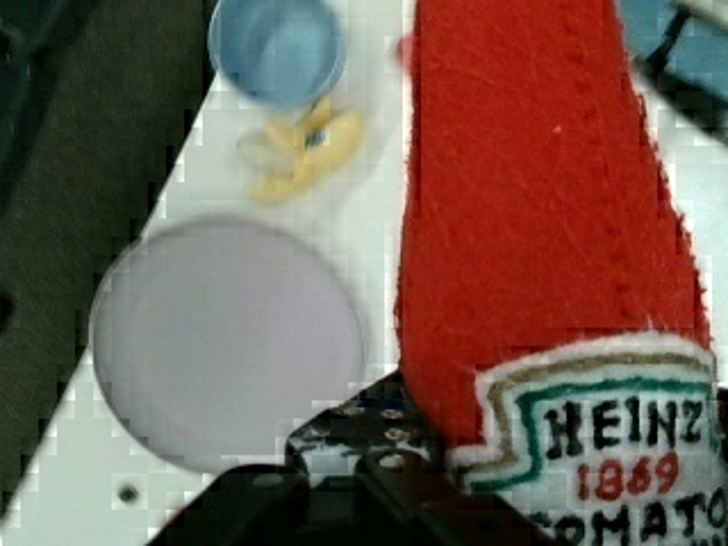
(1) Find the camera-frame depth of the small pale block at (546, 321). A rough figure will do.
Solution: no small pale block in view
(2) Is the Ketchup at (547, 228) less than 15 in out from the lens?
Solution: yes
